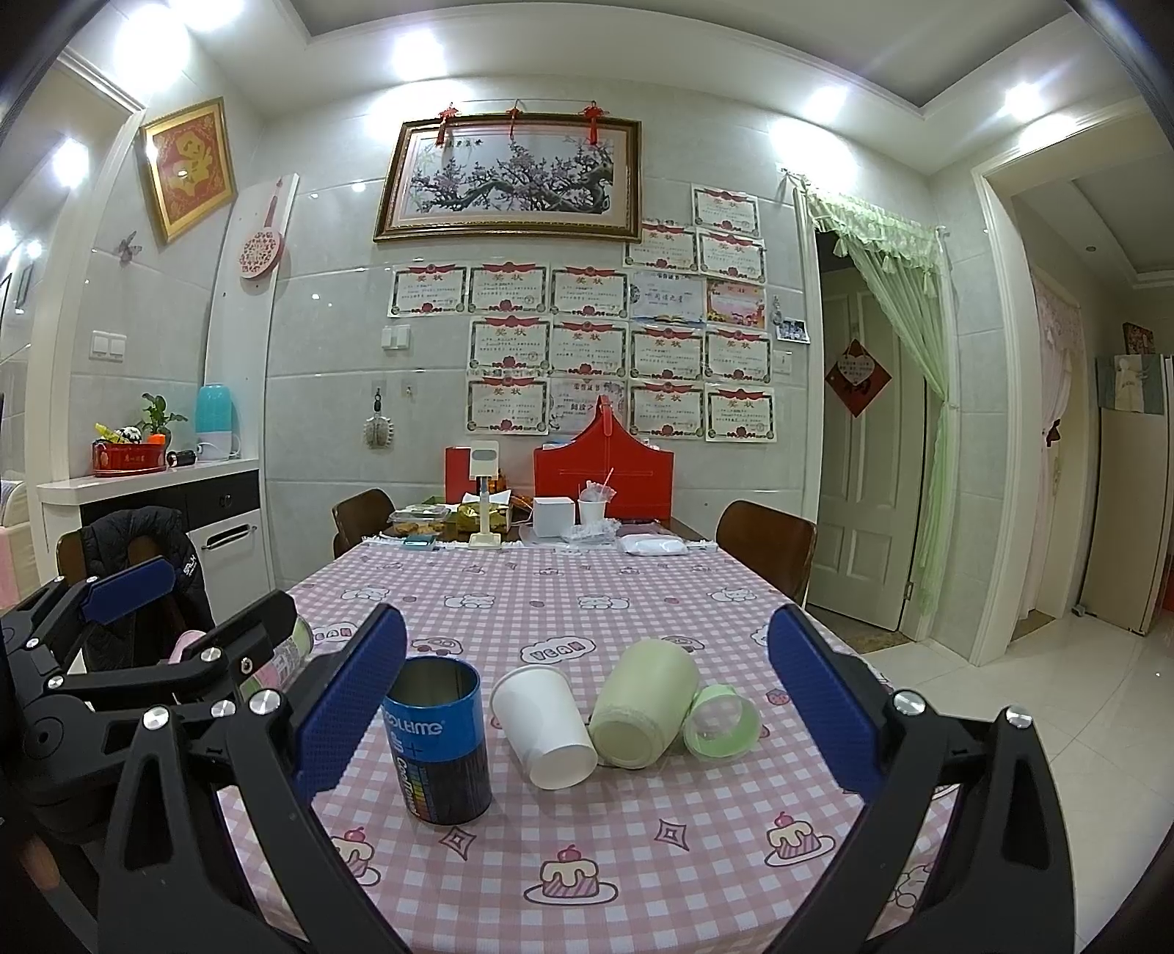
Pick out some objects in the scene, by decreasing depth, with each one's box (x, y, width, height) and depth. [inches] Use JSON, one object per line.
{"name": "green curtain", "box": [797, 183, 162, 430], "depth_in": 59.4}
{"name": "framed blossom painting", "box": [373, 114, 268, 127], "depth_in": 54.3}
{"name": "red gift box", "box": [445, 447, 32, 56], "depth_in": 52.5}
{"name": "red gift box", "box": [533, 396, 141, 125], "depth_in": 52.3}
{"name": "brown wooden chair", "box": [332, 488, 63, 70], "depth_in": 44.9}
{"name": "white paper cup", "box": [577, 499, 30, 26], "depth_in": 44.7}
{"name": "white box", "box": [533, 497, 43, 41], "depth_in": 43.8}
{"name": "brown wooden chair", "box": [716, 500, 100, 102], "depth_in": 38.6}
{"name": "light green cup", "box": [682, 684, 80, 76], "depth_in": 12.9}
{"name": "light green cup", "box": [588, 638, 112, 131], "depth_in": 12.4}
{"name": "white paper cup", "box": [489, 664, 108, 126], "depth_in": 12.1}
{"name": "blue and black canister", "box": [382, 655, 110, 171], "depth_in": 8.6}

